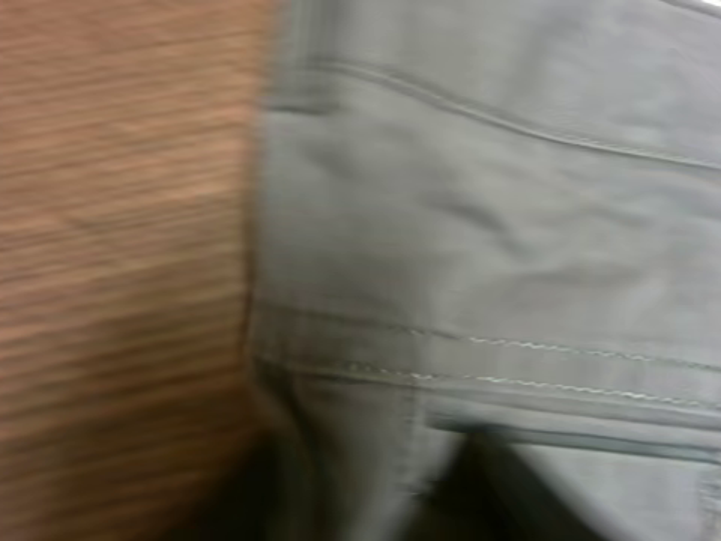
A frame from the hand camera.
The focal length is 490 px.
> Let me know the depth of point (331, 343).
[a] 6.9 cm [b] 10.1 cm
b
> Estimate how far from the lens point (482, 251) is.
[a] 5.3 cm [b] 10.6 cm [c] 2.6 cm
b
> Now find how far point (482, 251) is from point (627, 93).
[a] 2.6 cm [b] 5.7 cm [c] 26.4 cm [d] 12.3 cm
b
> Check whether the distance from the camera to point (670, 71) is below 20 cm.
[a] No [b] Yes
b
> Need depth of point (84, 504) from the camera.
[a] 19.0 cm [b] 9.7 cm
b
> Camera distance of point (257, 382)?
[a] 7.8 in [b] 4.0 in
b
